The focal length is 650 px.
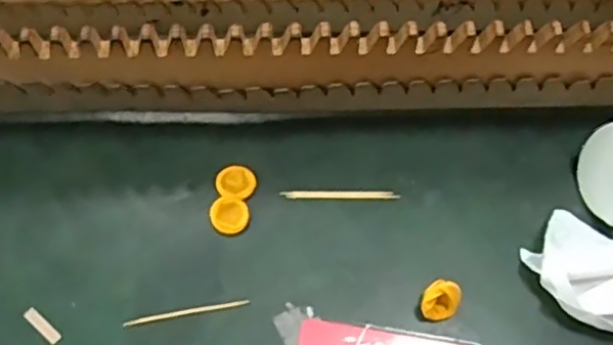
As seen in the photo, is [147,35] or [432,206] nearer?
[147,35]

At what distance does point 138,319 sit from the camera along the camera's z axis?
321 millimetres

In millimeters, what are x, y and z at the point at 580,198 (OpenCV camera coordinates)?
(152, 14, 357)

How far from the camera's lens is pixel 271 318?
324 mm

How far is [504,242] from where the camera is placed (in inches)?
13.66

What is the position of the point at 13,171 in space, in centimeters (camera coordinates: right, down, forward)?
(-16.2, -0.1, 35.8)

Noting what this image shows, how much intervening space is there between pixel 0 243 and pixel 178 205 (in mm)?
93

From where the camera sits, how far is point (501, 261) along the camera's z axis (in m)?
0.342

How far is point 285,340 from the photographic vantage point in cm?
31.9

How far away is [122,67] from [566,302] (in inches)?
9.74

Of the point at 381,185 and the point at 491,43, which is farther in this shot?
the point at 381,185

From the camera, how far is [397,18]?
0.369 meters

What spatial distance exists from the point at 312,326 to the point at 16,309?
0.147 meters

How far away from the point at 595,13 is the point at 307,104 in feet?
0.575

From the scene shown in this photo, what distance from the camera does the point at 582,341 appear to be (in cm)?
32.4

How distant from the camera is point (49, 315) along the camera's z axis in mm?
322

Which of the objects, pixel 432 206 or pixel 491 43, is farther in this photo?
pixel 432 206

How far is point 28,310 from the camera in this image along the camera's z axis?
0.322m

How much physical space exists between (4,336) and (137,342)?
0.211 ft

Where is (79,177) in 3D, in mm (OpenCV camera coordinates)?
(-124, 3, 352)

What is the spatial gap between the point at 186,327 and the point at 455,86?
18.6 centimetres
